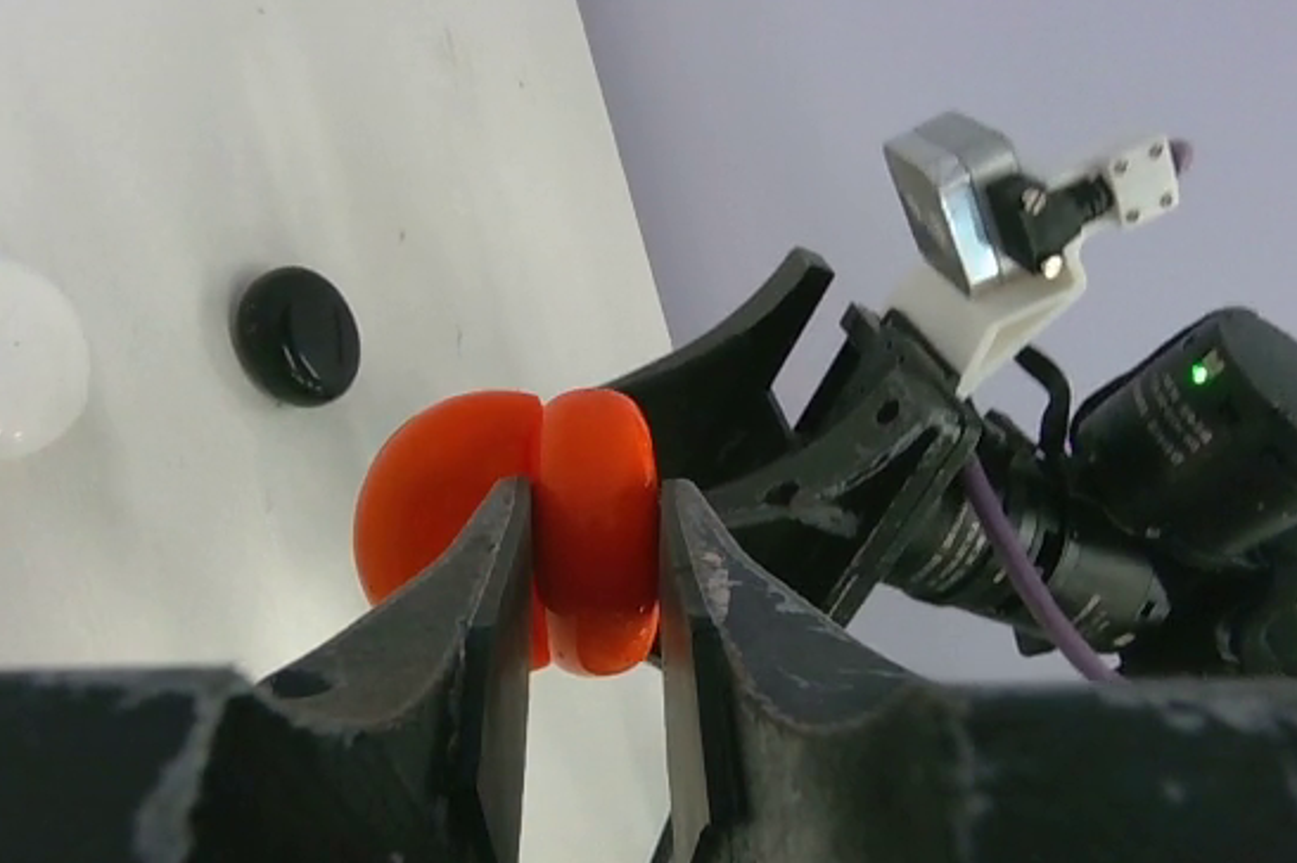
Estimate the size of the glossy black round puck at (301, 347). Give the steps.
Actual size ≈ 4.6 cm
Endpoints: (266, 276), (328, 401)
Size in pixels = √((328 − 266)² + (401 − 276)²) = 140 px
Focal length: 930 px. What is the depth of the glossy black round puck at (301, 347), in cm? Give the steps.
Depth = focal length × actual size / size in pixels = 930 × 4.6 / 140 = 30.6 cm
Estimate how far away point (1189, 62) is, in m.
0.693
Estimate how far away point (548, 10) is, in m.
0.696
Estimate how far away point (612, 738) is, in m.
0.507
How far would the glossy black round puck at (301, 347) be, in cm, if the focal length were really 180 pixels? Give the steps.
Depth = focal length × actual size / size in pixels = 180 × 4.6 / 140 = 5.9 cm
